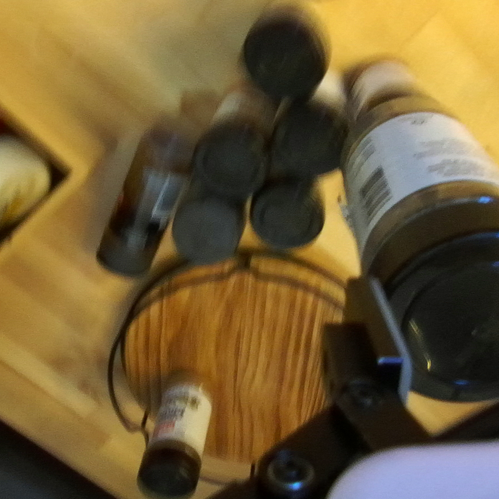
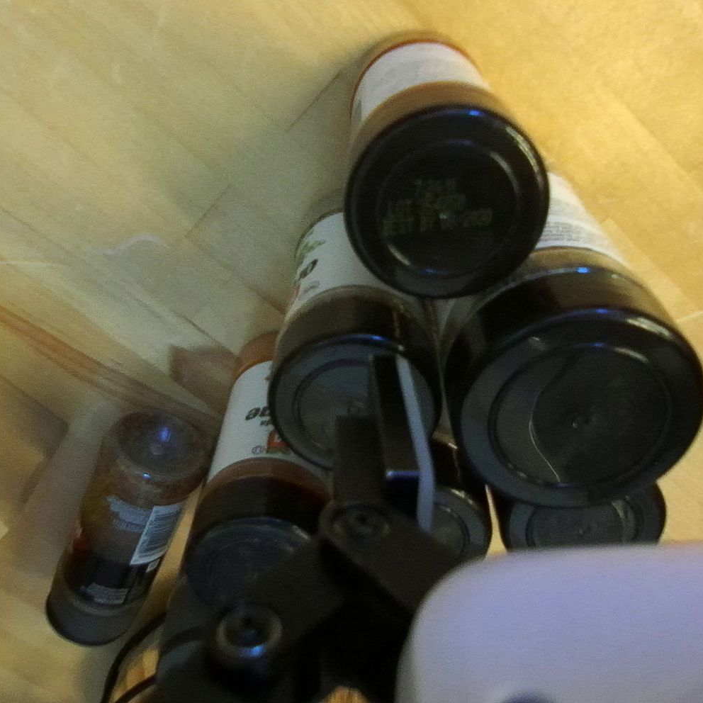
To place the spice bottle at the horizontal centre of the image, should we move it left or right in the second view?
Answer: right
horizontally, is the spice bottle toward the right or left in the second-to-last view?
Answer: left
